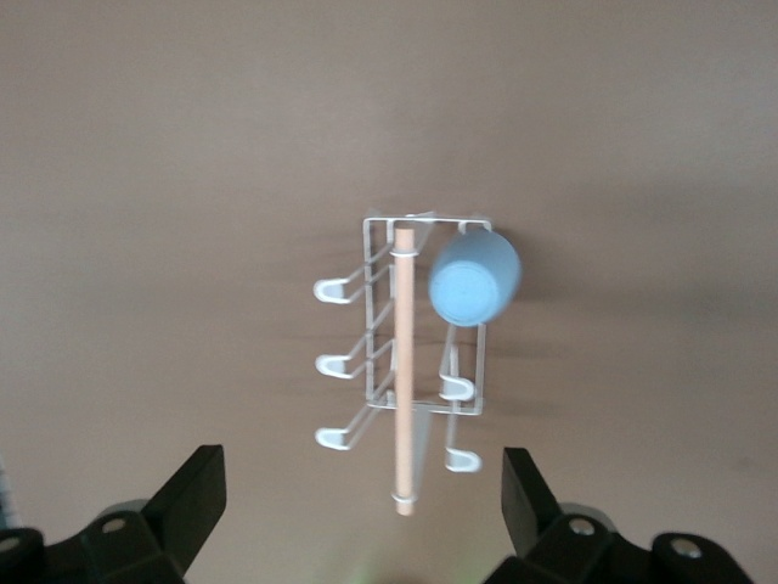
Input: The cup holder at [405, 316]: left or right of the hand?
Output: The cup holder at [405, 316] lies to the gripper's right.
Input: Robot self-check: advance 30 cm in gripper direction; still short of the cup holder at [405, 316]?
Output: No.
